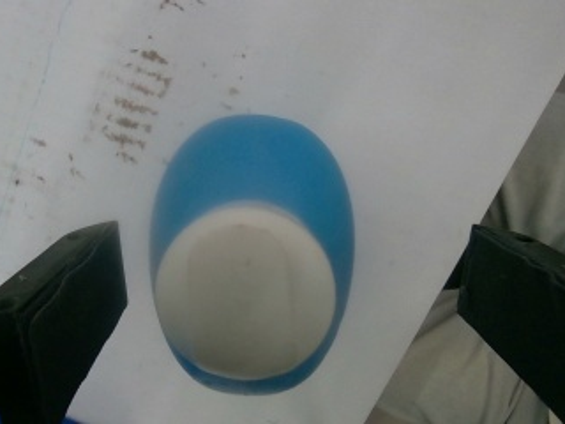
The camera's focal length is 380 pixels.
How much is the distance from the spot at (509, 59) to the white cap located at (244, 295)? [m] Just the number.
0.26

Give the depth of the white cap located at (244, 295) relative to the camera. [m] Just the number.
0.06

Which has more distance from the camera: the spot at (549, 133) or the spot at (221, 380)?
spot at (549, 133)

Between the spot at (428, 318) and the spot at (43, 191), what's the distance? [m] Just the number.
0.40

